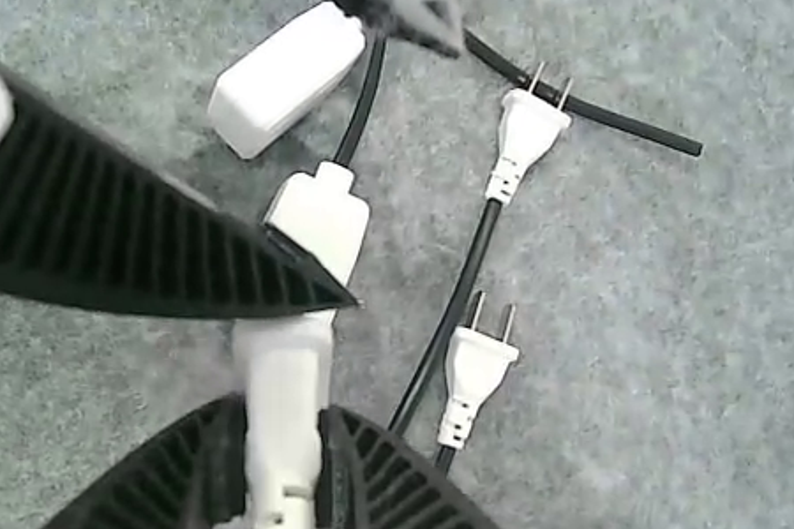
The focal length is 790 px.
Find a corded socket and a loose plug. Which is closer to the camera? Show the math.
Corded socket: pixel (322, 219), depth ~ 23.9 cm
Loose plug: pixel (526, 129), depth ~ 28.0 cm
Compare the depths: 23.9 < 28.0
Answer: corded socket
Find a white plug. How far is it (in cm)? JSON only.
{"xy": [283, 369], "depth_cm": 11.1}
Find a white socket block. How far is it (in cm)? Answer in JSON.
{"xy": [286, 80], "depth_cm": 23.3}
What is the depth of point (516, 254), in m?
0.28
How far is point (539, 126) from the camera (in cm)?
28.2
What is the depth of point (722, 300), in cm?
30.7
